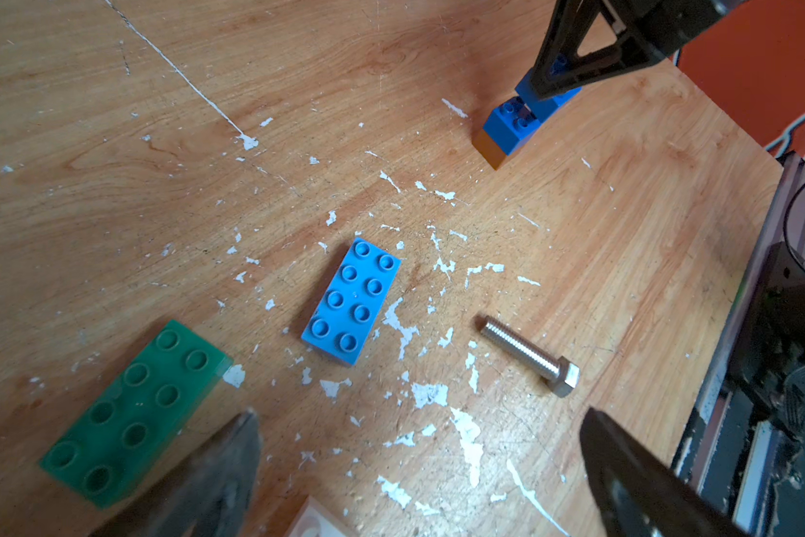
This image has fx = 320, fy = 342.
(1) How much left-right adjustment before the fingers are lined up with the green brick at (110,446)?
Solution: Left: 4.9 inches
(2) Please estimate the fingertips' distance from the grey metal bolt at (560,371).
Solution: 5.7 inches
(3) How much more forward travel do the fingers need to be level with the green brick at (110,446)?
Solution: 0.8 inches
